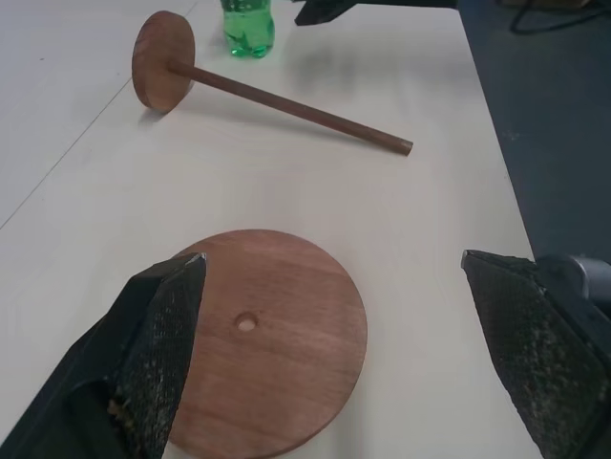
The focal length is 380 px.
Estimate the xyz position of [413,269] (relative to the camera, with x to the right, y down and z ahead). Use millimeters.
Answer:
(75, 26, 260)

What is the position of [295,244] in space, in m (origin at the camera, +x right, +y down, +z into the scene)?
(-0.007, 0.009, 0.260)

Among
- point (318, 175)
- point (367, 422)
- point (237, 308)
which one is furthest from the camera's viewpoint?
point (318, 175)

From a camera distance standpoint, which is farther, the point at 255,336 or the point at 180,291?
the point at 255,336

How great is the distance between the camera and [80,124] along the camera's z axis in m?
0.364

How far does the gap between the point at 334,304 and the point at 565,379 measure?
6.68 inches

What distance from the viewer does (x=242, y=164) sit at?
1.075ft

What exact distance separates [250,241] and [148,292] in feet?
0.626

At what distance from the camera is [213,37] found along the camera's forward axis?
488 millimetres

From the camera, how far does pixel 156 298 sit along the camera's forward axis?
2.75 inches

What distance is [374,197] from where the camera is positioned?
30.5cm

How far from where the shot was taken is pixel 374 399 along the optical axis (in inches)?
8.08

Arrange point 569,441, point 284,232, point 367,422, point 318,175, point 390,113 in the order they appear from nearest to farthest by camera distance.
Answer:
point 569,441 → point 367,422 → point 284,232 → point 318,175 → point 390,113

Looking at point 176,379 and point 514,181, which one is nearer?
point 176,379

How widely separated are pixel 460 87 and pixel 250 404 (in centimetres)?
38.7

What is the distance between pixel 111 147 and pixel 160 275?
0.315 metres

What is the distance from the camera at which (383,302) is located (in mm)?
243

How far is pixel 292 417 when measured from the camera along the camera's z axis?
190 millimetres

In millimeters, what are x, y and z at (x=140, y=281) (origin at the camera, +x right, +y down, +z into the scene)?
(-33, 10, 75)

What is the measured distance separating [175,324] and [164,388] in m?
0.013

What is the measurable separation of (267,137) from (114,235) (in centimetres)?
15.9

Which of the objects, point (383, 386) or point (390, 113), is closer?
point (383, 386)

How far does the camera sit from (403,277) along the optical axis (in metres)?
0.256
